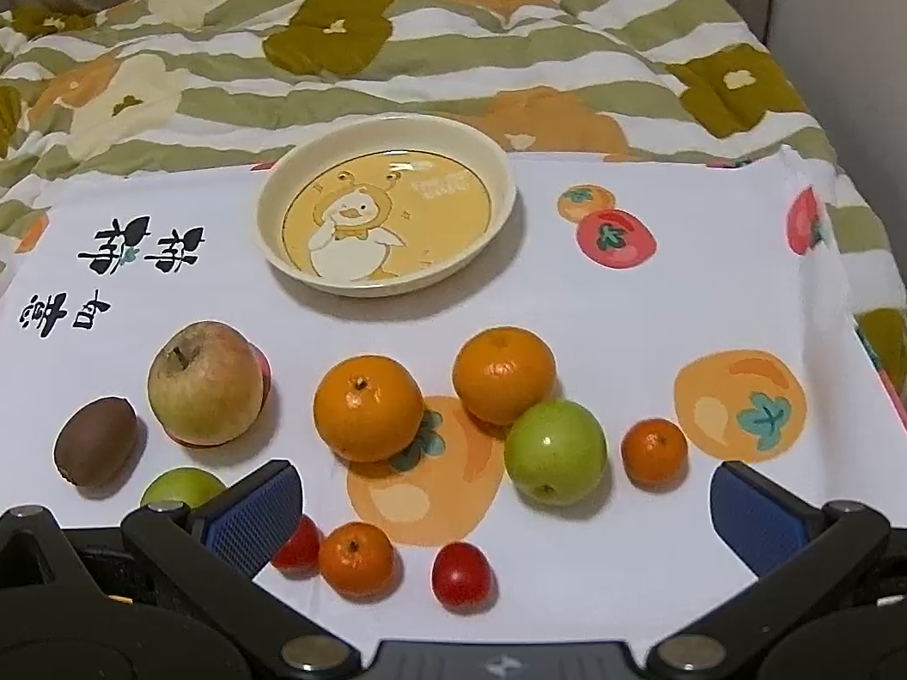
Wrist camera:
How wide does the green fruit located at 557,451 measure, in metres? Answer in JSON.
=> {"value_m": 0.053}
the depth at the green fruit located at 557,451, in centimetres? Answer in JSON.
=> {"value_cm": 31.4}
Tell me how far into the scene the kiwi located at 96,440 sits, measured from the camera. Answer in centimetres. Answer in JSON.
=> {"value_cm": 33.2}
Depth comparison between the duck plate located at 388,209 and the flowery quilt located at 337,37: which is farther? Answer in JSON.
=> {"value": "flowery quilt"}
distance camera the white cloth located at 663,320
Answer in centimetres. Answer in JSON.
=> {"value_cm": 42.2}
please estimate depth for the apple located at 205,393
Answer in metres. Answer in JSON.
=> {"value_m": 0.328}
